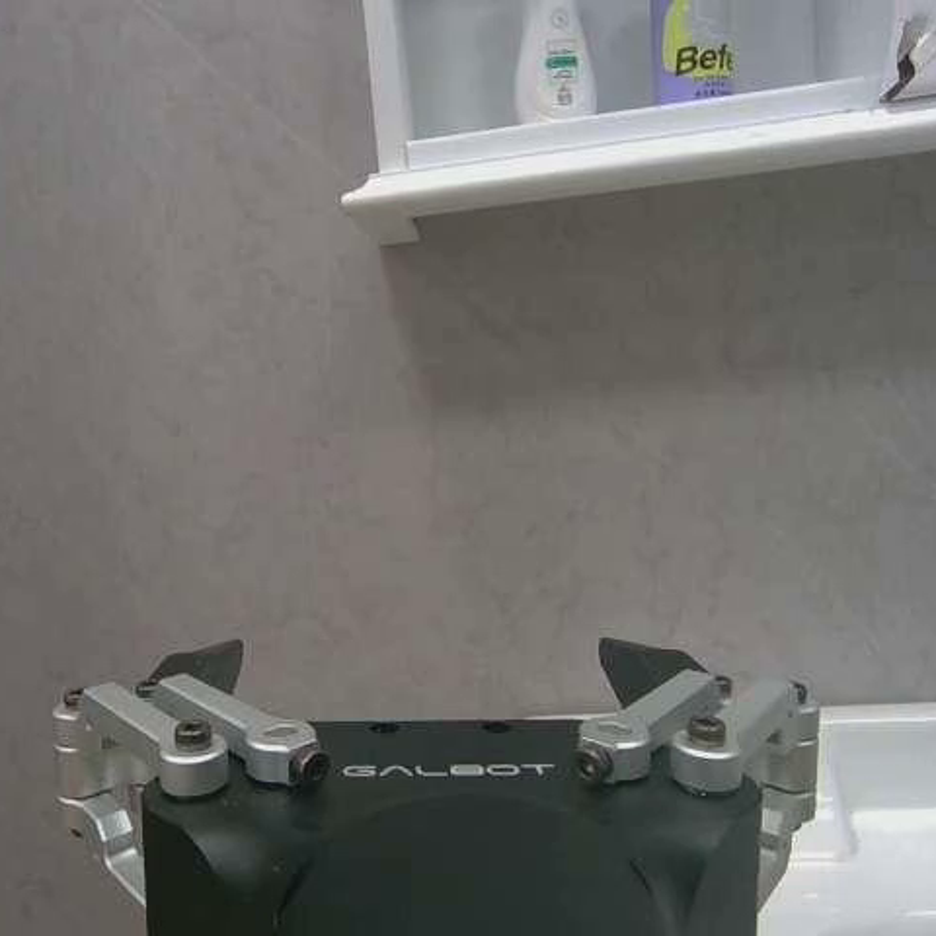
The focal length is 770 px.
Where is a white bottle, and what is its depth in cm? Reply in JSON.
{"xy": [556, 86], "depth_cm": 44.7}
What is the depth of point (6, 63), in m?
0.569
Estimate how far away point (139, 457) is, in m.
0.601
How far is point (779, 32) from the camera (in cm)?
48.9
